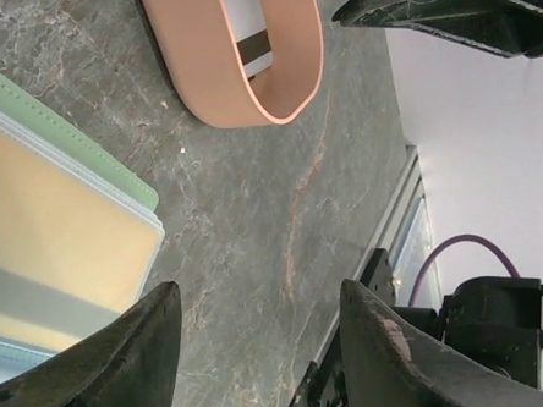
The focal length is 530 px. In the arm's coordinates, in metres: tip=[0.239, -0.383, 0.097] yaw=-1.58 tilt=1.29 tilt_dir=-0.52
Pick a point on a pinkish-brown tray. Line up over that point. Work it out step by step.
Pinkish-brown tray: at (232, 102)
Going straight down, the gripper lands at: (85, 292)
Offset right in the image ≈ 0.065 m
Offset up in the image ≈ 0.086 m
Image right, in the arm's axes = (cos(yaw), sin(yaw)) = (cos(-1.58), sin(-1.58)) = (-0.009, -1.000)
Image up, in the arm's axes = (-sin(yaw), cos(yaw)) = (1.000, -0.009)
Move = offset right · image right + offset up · image up = 0.065 · (-0.009, -1.000) + 0.086 · (1.000, -0.009) = (0.085, -0.066) m
New position = tip + move = (0.239, -0.383) + (0.085, -0.066) = (0.324, -0.449) m
Length of the move = √(0.085² + (-0.066)²) = 0.108 m
Lined up before the move (within 0.02 m)? 0.108 ≥ 0.02, so no
